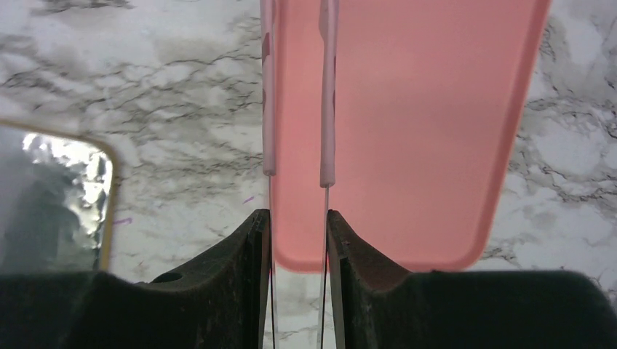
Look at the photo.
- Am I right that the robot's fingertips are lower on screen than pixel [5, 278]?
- Nope.
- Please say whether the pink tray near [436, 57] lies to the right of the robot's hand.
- yep
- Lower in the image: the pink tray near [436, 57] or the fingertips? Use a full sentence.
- In the image, the fingertips appear lower than the pink tray near [436, 57].
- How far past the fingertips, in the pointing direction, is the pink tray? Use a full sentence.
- The along-axis distance from the fingertips to the pink tray works out to 16.9 cm.
